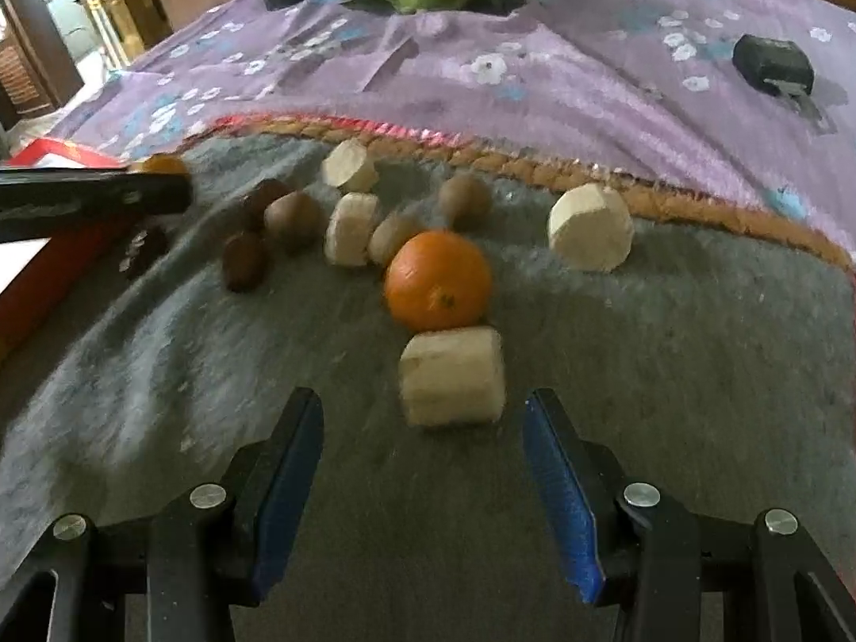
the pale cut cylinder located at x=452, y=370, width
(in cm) Roughly 2.9 centimetres.
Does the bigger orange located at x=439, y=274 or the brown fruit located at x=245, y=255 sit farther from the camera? The brown fruit is deeper.
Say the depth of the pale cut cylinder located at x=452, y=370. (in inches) I'd estimate 5.2 inches.
